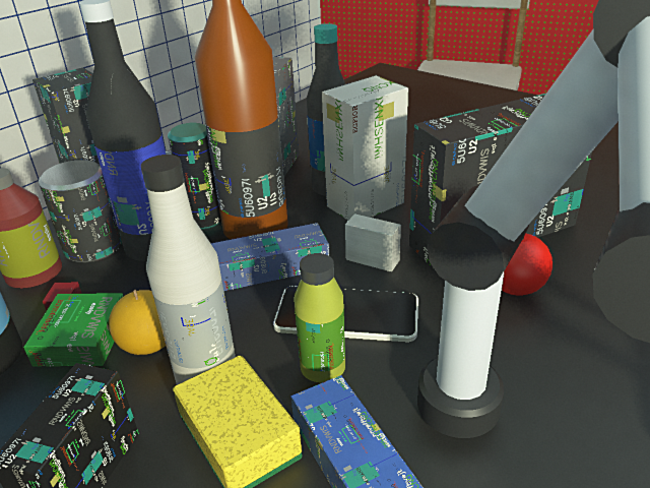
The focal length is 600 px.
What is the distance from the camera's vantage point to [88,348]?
594 mm

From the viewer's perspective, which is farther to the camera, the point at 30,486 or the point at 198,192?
the point at 198,192

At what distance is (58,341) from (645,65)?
55.4cm

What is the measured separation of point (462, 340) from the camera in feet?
1.545

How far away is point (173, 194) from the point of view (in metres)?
0.464

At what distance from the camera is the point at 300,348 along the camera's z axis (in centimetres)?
56.8

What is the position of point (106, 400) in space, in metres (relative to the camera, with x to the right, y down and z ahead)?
(-0.175, 0.124, 0.482)

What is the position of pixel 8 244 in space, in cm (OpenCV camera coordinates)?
(-35.9, 0.1, 68.6)

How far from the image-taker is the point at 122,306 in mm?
593

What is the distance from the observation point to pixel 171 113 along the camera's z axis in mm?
1178

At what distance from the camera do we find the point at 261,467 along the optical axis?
1.577 ft

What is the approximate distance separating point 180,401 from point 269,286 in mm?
213

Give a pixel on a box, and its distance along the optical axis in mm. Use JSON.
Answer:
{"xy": [373, 242], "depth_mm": 704}

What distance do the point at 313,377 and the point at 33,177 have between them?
0.679 metres

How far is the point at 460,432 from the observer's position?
20.03 inches

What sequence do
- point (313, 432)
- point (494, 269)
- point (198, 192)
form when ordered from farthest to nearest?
point (198, 192) → point (313, 432) → point (494, 269)

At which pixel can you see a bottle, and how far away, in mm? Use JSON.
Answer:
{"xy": [121, 129], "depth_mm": 658}

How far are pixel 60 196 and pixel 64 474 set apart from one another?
360 mm
